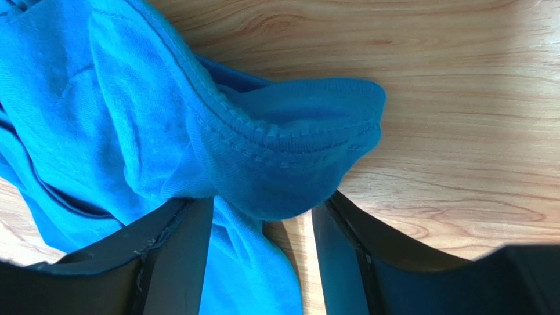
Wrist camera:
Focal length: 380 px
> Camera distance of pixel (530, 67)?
9.5 cm
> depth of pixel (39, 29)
12.6 cm
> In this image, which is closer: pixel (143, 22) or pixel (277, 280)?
pixel (143, 22)
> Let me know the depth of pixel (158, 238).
8.7 cm
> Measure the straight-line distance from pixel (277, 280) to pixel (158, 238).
12.3 cm
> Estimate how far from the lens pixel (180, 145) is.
12.6 cm
